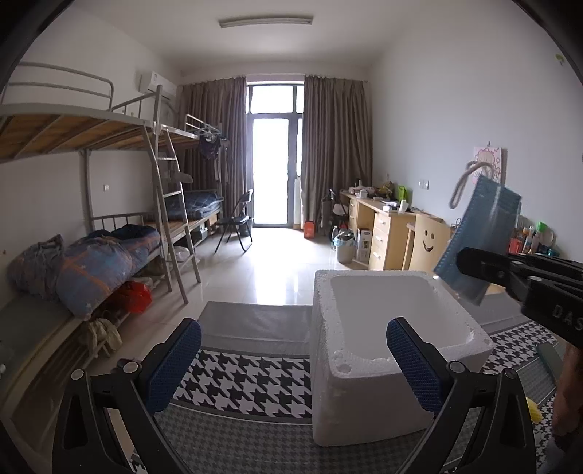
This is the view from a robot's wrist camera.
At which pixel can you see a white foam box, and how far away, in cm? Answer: [350, 393], 15.1 cm
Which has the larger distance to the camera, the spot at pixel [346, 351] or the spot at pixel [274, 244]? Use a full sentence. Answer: Depth comparison of the spot at pixel [346, 351] and the spot at pixel [274, 244]: the farther is the spot at pixel [274, 244].
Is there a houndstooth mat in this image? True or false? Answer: true
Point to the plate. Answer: I can't find the plate in this picture.
